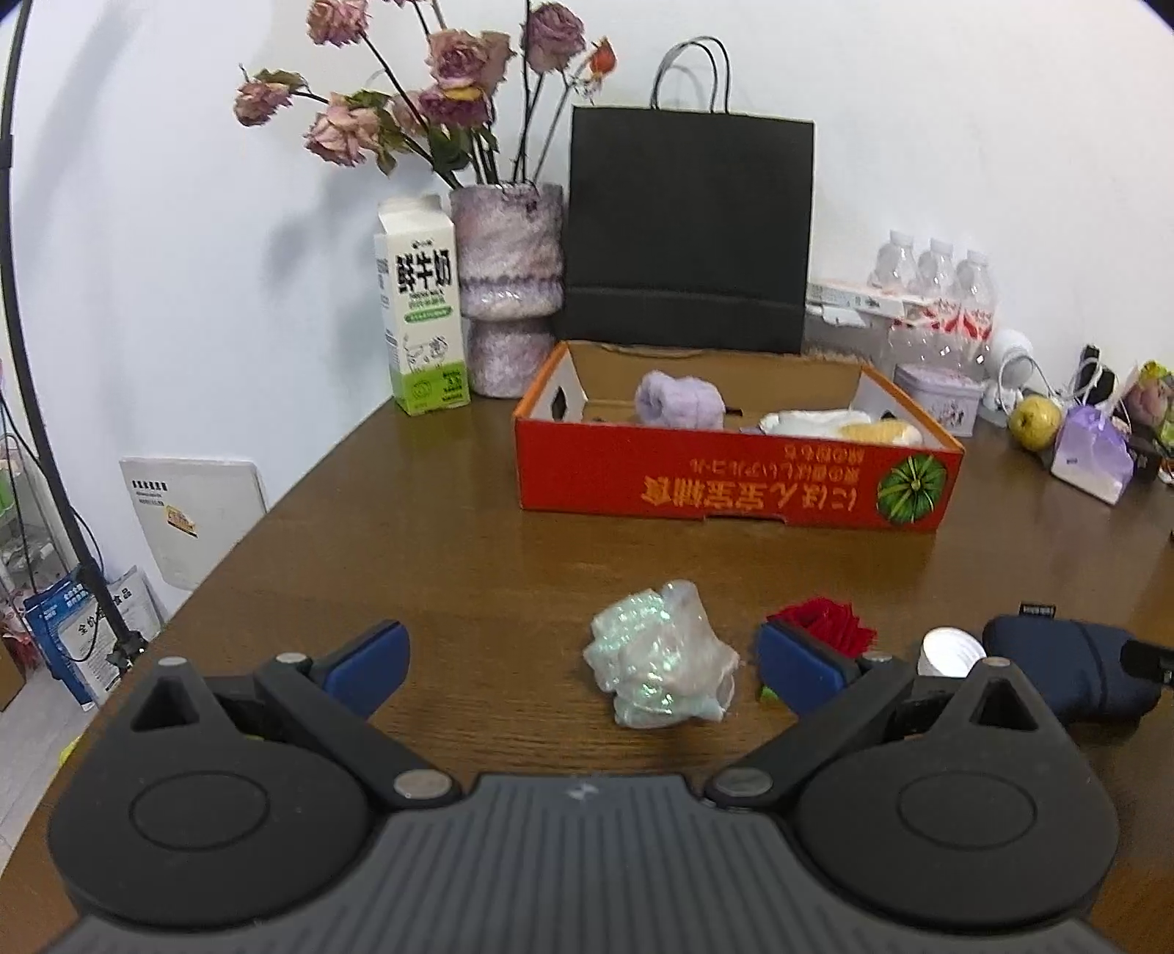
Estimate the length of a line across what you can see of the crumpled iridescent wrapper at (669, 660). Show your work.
Actual size ≈ 5.6 cm
Edge pixels: (605, 693), (717, 636)
Size in pixels = √((717 - 605)² + (693 - 636)²) = 126 px
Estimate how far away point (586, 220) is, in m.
0.52
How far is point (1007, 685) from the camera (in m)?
0.07
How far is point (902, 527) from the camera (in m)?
0.37
